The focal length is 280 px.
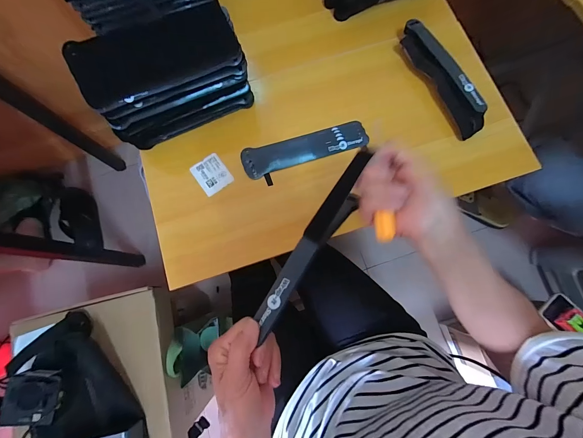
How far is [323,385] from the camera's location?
41.0 centimetres

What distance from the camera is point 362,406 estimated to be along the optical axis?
34.8 cm

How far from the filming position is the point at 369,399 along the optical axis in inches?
13.98

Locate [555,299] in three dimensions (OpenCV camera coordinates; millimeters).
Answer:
(645, 195, 684)

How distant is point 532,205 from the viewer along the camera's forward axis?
0.62 meters

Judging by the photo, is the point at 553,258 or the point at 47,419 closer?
the point at 47,419

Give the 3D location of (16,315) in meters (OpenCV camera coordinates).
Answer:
(-0.933, 0.326, 0.942)

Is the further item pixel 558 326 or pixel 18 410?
pixel 558 326

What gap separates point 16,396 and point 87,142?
0.63 metres

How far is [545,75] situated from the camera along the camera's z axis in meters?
0.80

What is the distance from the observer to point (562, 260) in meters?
0.80

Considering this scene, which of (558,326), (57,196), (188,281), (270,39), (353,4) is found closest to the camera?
(188,281)

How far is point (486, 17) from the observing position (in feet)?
3.25

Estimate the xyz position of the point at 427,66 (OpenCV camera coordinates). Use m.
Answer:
(0.220, -0.246, 0.448)

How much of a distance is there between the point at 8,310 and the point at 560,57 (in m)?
1.87

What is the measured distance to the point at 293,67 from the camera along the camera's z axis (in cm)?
49.8

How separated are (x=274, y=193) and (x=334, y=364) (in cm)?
27.8

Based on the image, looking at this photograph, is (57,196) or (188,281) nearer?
(188,281)

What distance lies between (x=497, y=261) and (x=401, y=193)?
94.4 cm

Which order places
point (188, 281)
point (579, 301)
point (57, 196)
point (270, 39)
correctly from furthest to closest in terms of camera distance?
point (57, 196) → point (579, 301) → point (270, 39) → point (188, 281)

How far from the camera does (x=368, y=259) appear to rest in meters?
0.88

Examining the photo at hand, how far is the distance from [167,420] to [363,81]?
0.69m

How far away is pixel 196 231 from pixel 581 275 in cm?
100.9
